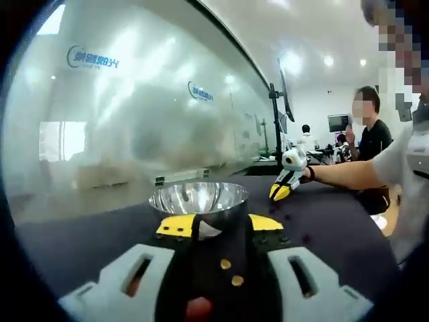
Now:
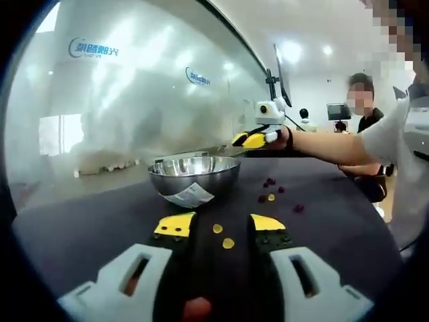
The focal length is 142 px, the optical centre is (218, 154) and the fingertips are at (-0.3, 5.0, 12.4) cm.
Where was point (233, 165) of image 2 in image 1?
[242, 198]
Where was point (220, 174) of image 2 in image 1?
[228, 211]
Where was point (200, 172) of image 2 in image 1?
[204, 202]
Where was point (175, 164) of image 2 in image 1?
[178, 191]
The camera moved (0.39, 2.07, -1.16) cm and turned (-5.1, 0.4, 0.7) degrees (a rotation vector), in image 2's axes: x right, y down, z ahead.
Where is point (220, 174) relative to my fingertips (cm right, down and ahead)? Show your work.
Same point in image 1: (228, 211)
Lens distortion: too large to triangulate
Depth by eye ≈ 22.8 cm
Right of the camera ≈ 0.2 cm
Down from the camera ≈ 3.1 cm
From the fingertips = (right, down, depth) − fingertips = (0.2, 3.1, 22.8) − (-0.3, 5.0, 12.4) = (0.5, -1.9, 10.4) cm
Between the fingers? no
